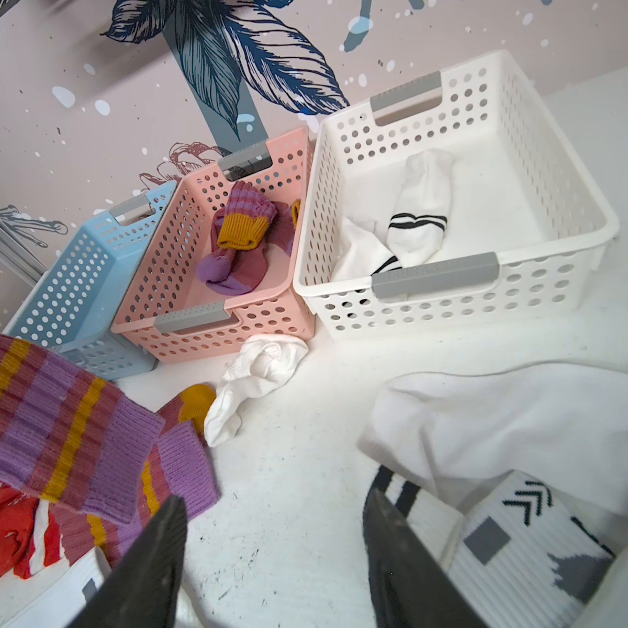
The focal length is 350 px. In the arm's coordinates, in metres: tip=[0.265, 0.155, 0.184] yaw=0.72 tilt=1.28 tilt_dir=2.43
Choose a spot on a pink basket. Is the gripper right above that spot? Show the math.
Pink basket: at (174, 317)
Going straight down, the gripper lands at: (390, 609)
Gap right in the image ≈ -0.142 m
Gap up in the image ≈ 0.199 m
Image right, in the arm's axes = (cos(yaw), sin(yaw)) = (cos(0.72), sin(0.72)) = (0.752, 0.659)
Image up, in the arm's axes = (-sin(yaw), cos(yaw)) = (-0.659, 0.752)
Move = gap right * image right + gap up * image up = -0.142 * (0.752, 0.659) + 0.199 * (-0.659, 0.752) = (-0.238, 0.056) m
New position = tip + move = (0.265, 0.155) + (-0.238, 0.056) = (0.027, 0.211) m
Length of the move = sqrt((-0.238)^2 + 0.056^2) = 0.244 m
Lined up (within 0.02 m)? 0.244 >= 0.02, so no
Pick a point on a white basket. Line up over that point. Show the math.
White basket: at (534, 225)
Going straight down, the gripper lands at: (390, 609)
Gap right in the image ≈ 0.189 m
Gap up in the image ≈ 0.253 m
Image right, in the arm's axes = (cos(yaw), sin(yaw)) = (cos(0.72), sin(0.72)) = (0.752, 0.659)
Image up, in the arm's axes = (-sin(yaw), cos(yaw)) = (-0.659, 0.752)
Move = gap right * image right + gap up * image up = 0.189 * (0.752, 0.659) + 0.253 * (-0.659, 0.752) = (-0.025, 0.315) m
New position = tip + move = (0.265, 0.155) + (-0.025, 0.315) = (0.240, 0.470) m
Length of the move = sqrt((-0.025)^2 + 0.315^2) = 0.316 m
Already lined up (within 0.02 m)? 0.316 >= 0.02, so no
